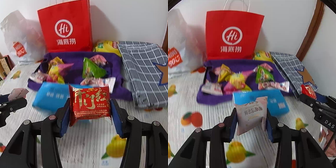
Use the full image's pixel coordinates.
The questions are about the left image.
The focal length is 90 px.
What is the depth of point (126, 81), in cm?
31.1
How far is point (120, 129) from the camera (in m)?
0.067
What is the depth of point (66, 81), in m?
0.319
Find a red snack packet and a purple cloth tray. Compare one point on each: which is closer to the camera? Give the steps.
Red snack packet: pixel (89, 102), depth ≈ 10.2 cm
Purple cloth tray: pixel (75, 60), depth ≈ 40.5 cm
Comparison: 10.2 < 40.5
Closer to the camera: red snack packet
